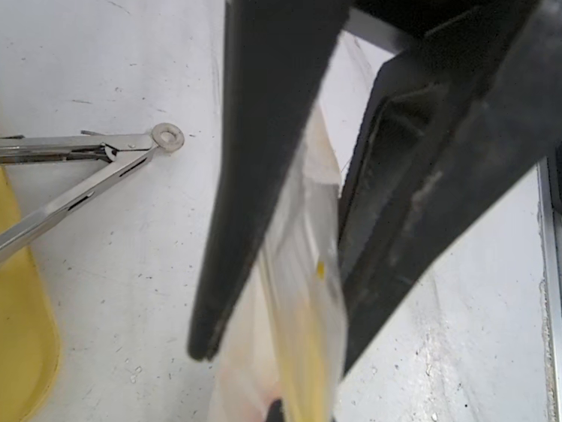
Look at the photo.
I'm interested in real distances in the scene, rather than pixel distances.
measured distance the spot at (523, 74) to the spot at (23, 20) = 41.5 cm
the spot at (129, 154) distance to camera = 35.4 cm
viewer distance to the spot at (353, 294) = 9.6 cm
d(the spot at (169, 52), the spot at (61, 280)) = 19.2 cm
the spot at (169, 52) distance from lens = 40.7 cm
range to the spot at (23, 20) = 39.0 cm
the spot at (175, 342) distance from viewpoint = 30.6 cm
